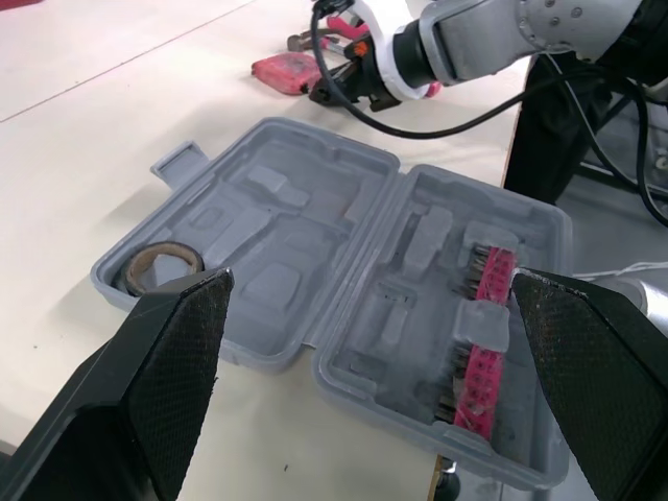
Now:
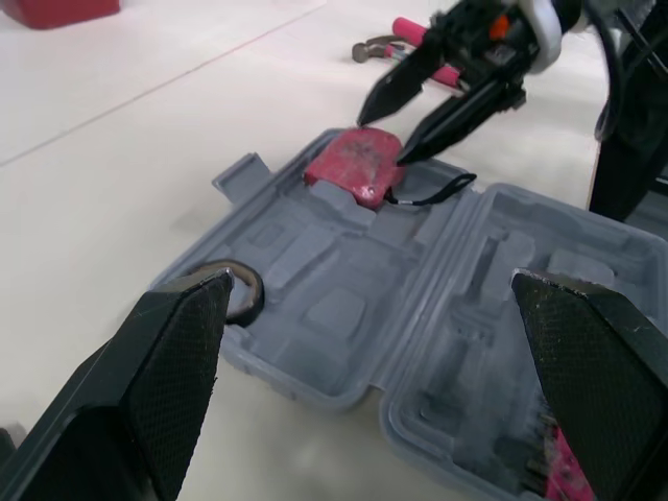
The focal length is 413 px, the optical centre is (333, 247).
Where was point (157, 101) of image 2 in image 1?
[92, 93]
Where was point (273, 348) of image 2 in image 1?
hidden
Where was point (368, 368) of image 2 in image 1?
[302, 330]
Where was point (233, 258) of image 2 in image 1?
[174, 240]
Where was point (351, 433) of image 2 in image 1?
[287, 388]
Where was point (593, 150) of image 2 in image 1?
[509, 134]
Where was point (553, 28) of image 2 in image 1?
moved
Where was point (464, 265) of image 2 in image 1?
[389, 238]
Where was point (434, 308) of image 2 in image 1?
[361, 276]
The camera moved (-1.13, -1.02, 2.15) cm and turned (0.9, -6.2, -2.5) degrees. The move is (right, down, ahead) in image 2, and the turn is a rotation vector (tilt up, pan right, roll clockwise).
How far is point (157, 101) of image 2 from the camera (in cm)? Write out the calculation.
Same point in image 1: (92, 93)
Lens distortion: small
Without the rotation = (92, 93) rotated by (-0.9, 6.2, 2.5) degrees = (156, 99)
Shift in y = 99 - 101 = -2 px, too small to triangulate
Depth ≈ 36.4 cm
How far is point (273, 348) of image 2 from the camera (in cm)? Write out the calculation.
Same point in image 1: hidden, so can't triangulate
Depth ≈ 19.8 cm
